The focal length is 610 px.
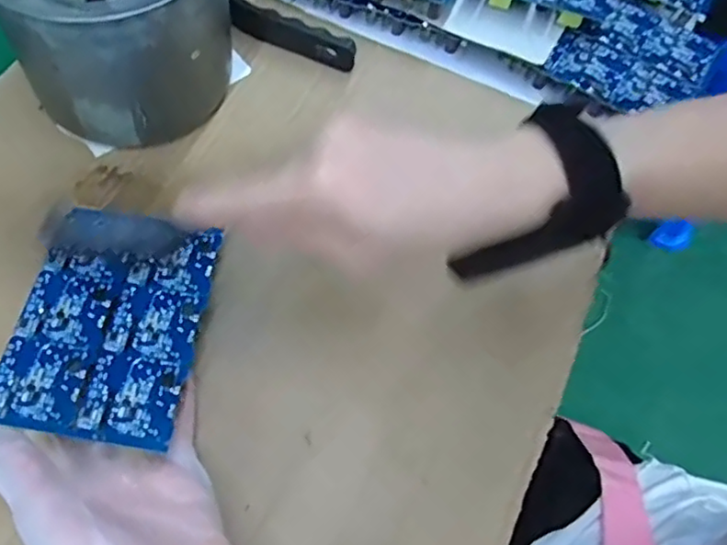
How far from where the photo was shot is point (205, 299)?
32.6 cm

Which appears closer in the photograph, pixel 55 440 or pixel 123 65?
pixel 55 440

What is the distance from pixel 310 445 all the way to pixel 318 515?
3.5 cm

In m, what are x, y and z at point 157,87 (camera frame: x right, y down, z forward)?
(-0.121, -0.108, 0.341)

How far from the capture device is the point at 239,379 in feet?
1.066

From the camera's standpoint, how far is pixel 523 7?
0.453 m

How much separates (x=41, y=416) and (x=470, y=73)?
36.8 cm

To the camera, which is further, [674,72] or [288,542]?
[674,72]

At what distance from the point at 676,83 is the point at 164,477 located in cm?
41.3

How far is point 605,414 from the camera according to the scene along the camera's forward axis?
129.1 centimetres

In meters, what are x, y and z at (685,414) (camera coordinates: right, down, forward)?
(0.588, 0.264, 1.227)

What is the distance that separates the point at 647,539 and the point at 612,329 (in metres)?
0.851

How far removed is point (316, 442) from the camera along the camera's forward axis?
321 mm

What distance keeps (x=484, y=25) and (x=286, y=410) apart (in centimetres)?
30.2

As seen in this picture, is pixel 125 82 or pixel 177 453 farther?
pixel 125 82

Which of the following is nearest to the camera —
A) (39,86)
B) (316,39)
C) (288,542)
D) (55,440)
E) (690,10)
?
(55,440)

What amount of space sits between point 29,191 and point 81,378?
14.8 centimetres

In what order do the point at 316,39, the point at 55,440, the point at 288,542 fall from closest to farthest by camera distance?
the point at 55,440
the point at 288,542
the point at 316,39

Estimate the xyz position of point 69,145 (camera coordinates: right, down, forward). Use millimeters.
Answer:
(-195, -84, 378)

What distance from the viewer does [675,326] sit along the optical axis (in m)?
1.212

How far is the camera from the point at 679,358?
122.5 centimetres

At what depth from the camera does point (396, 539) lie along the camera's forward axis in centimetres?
31.0

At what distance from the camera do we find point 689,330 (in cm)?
120.3
